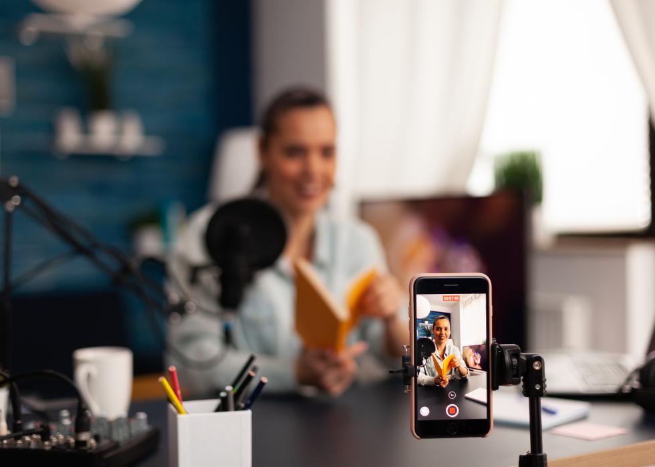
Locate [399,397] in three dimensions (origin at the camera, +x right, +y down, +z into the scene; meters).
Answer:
(0.12, 0.28, 1.27)

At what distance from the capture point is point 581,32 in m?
2.38

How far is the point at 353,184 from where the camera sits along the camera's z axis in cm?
259

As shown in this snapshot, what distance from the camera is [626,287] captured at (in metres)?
2.13

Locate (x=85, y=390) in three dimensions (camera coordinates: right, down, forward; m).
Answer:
(-0.38, 0.25, 1.15)

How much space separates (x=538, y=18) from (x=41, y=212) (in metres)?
1.99

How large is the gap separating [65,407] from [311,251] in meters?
0.69

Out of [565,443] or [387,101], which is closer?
[565,443]

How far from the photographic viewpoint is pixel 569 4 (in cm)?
242

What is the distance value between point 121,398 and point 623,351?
1.52m

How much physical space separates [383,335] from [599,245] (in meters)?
1.00

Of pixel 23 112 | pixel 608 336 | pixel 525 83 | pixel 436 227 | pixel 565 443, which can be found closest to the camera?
pixel 565 443

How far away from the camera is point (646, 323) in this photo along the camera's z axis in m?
2.12

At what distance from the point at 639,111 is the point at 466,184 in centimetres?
58

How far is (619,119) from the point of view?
7.57 feet

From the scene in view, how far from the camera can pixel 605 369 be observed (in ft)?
4.27

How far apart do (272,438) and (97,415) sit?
0.27 meters

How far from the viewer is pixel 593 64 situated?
2357mm

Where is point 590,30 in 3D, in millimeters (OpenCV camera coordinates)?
(846, -653, 2354)

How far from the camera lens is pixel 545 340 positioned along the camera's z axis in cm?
228

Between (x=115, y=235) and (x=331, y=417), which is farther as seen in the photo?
(x=115, y=235)

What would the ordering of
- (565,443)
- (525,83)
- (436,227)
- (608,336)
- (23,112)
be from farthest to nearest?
1. (23,112)
2. (525,83)
3. (608,336)
4. (436,227)
5. (565,443)

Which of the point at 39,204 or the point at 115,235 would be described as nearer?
the point at 39,204
